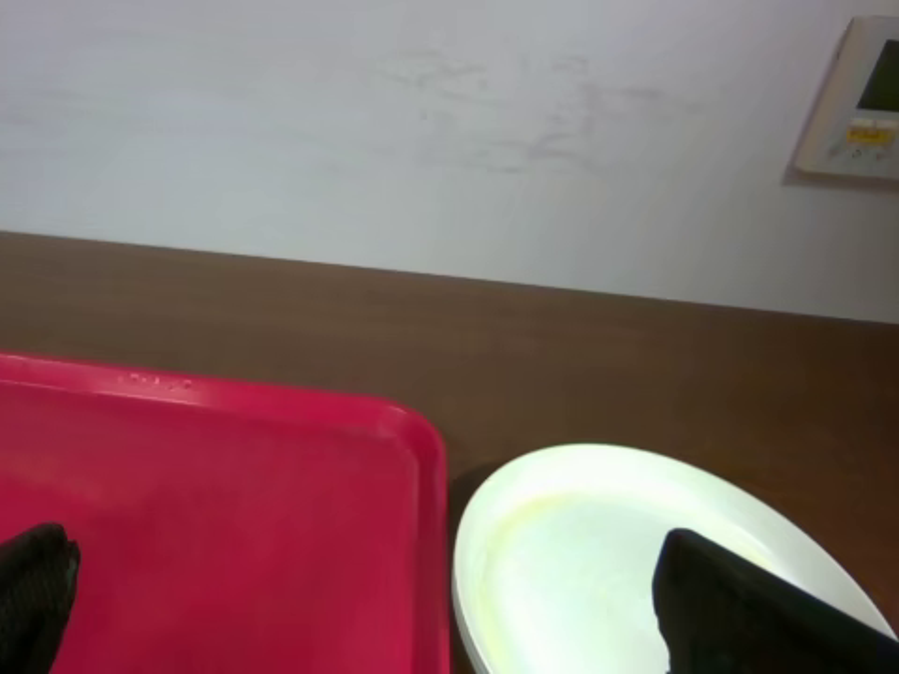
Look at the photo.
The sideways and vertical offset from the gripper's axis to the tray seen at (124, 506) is 12.7 centimetres left and 14.5 centimetres down.
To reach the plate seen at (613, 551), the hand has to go right.
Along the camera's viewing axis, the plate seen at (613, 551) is 31.1 centimetres out.
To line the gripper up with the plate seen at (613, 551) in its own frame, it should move 12.8 centimetres right and 16.0 centimetres down.
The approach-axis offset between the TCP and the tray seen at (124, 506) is 18.1 centimetres.
